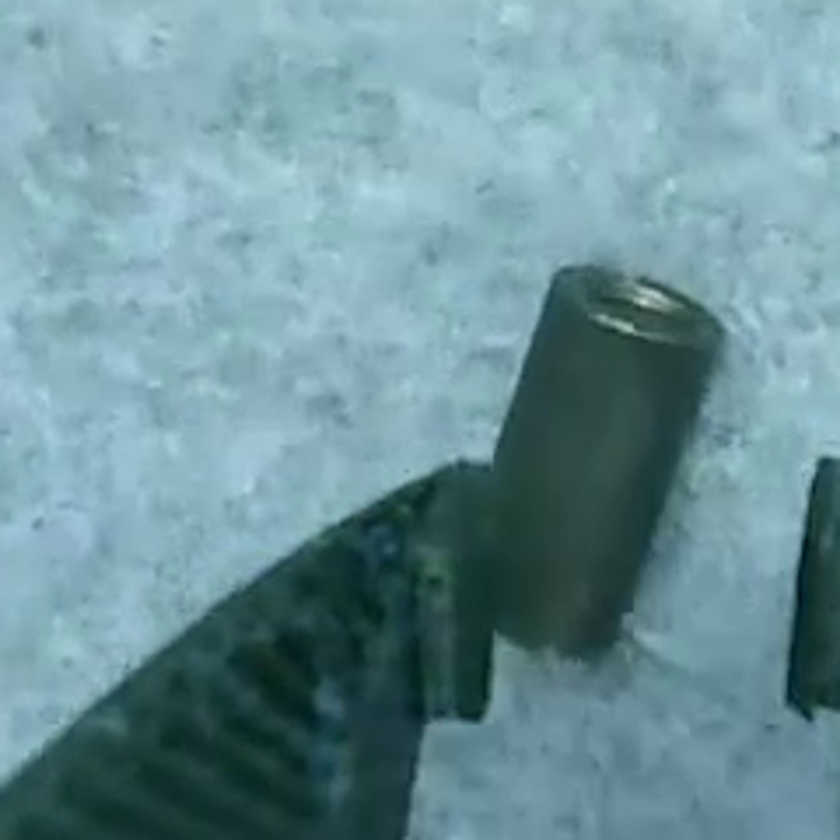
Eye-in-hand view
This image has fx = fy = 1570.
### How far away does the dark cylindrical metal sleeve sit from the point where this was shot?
5.8 in

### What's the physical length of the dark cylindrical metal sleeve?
1.5 in

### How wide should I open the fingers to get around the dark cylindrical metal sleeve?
0.7 in

